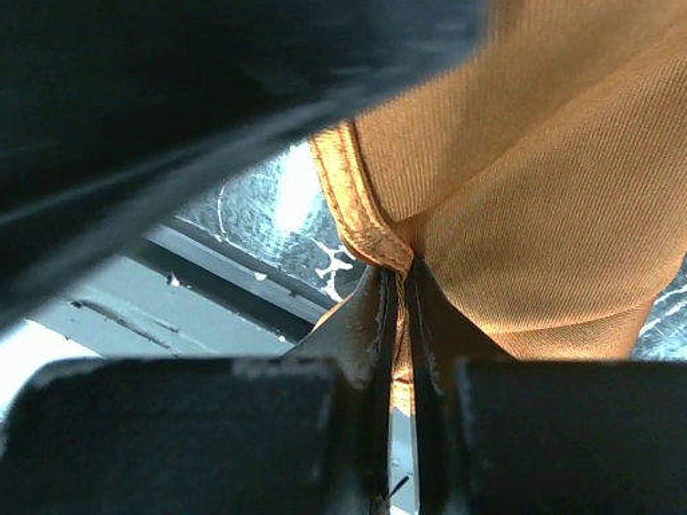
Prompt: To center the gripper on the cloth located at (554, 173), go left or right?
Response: Right.

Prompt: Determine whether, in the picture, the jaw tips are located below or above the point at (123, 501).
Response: Above.

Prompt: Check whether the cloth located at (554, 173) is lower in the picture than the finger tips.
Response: No.

